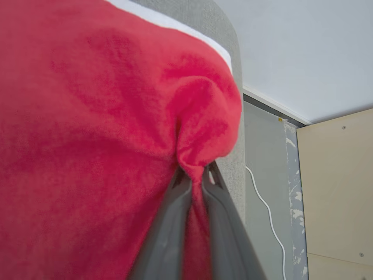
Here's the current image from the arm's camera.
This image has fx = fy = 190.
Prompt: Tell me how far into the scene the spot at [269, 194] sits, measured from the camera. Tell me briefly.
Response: Roughly 72.4cm from the viewpoint.

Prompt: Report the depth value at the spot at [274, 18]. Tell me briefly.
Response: Around 44.3cm.

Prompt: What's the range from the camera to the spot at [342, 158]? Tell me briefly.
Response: 72.2cm from the camera.

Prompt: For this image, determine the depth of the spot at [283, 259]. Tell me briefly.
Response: 66.3cm.

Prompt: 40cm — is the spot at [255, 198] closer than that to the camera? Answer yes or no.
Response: No

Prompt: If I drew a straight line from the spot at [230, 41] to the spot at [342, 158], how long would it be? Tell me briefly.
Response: I'd say 75.9cm.

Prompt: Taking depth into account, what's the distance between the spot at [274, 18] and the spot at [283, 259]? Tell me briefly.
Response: It comes to 79.4cm.

